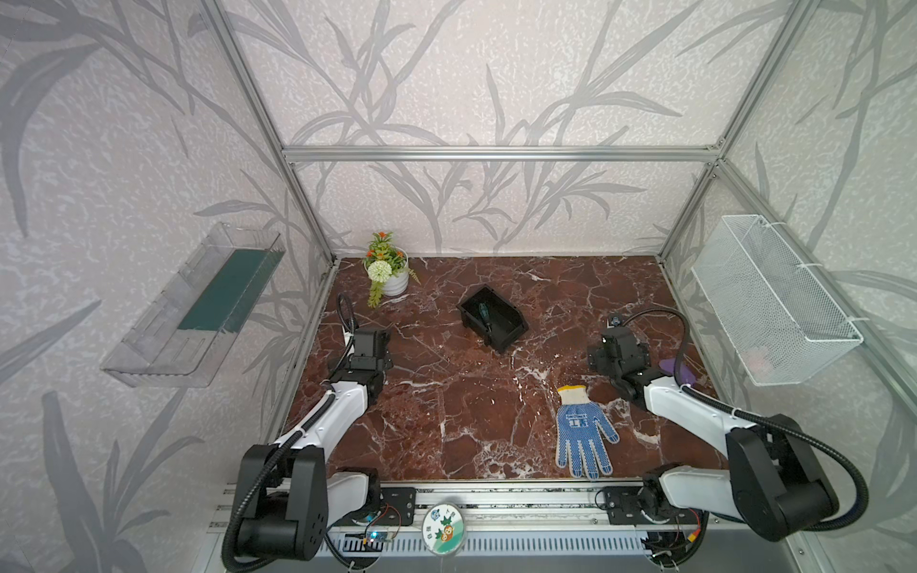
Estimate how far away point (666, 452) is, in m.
0.832
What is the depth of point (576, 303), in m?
1.110
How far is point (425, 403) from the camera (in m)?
0.902
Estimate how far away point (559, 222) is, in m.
1.182
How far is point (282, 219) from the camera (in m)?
1.012
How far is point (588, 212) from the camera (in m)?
1.151
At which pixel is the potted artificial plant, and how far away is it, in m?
(385, 264), 0.990 m
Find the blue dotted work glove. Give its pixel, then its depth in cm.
(581, 424), 86.1 cm
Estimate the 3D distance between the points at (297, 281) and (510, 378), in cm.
71.6
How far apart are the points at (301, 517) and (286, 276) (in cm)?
77.6
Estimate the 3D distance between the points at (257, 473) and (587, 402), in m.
0.718
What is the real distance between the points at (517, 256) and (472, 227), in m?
0.193
